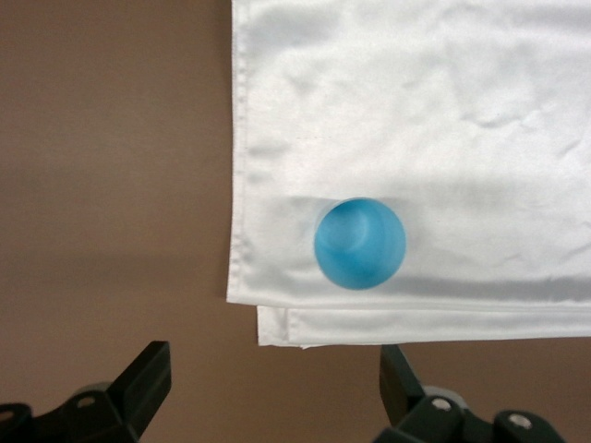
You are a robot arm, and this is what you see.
Q1. How far is the cloth @ column 444, row 111 in front of your fingers, counting only the gripper's forward direction?
A1. The axial distance from the jaws to the cloth @ column 444, row 111 is 205 mm.

Q2. In the wrist camera, up or down from the end effector centerline, how far is the cloth @ column 444, row 111?
A2. Seen from the wrist camera, the cloth @ column 444, row 111 sits off the gripper axis vertically, at 159 mm up.

Q3. how far left-right is the cloth @ column 444, row 111 relative to the hand
A3. The horizontal offset in the image from the tool tip to the cloth @ column 444, row 111 is 156 mm right.

